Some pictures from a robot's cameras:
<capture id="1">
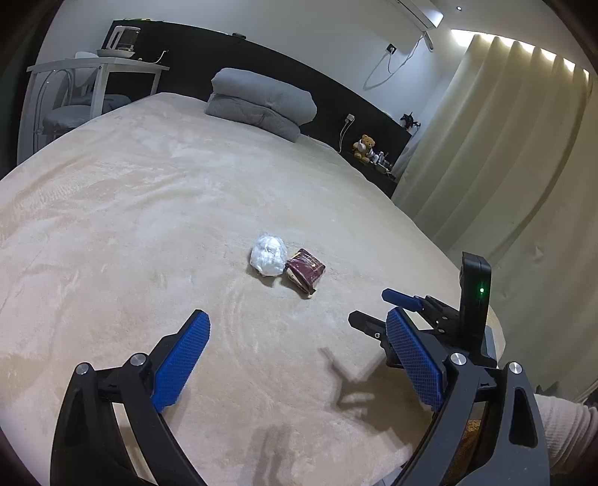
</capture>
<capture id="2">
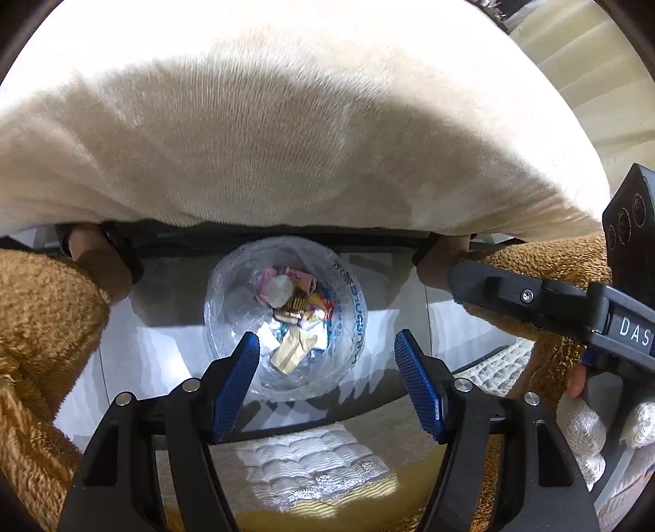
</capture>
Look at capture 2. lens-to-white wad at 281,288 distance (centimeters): 45.7
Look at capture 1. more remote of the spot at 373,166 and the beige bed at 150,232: spot at 373,166
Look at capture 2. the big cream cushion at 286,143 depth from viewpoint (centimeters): 11.0
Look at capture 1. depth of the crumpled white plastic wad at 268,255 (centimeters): 29.8
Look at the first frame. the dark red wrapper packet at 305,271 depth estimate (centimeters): 32.2
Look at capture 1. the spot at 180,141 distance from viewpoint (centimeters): 55.3
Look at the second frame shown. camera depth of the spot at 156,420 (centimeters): 5.7
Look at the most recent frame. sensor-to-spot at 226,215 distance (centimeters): 17.7
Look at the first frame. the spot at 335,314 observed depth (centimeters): 31.0
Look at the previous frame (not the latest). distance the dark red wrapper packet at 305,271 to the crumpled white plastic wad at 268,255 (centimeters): 5.9
